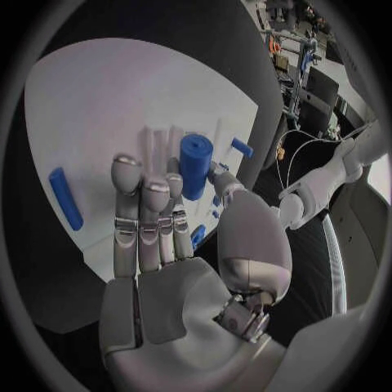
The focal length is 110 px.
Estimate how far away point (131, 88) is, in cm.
6.8
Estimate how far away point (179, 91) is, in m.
0.096
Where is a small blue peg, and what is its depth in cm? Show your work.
Pixel: (242, 148)
Opposite edges: (232, 141), (252, 155)
Size in pixels = √((252 - 232)² + (155 - 141)²) = 24 px
Actual size ≈ 4.3 cm
Distance = focal length · actual size / size in pixels = 110 · 4.3 / 24 = 19.7 cm
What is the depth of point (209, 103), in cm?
12.7
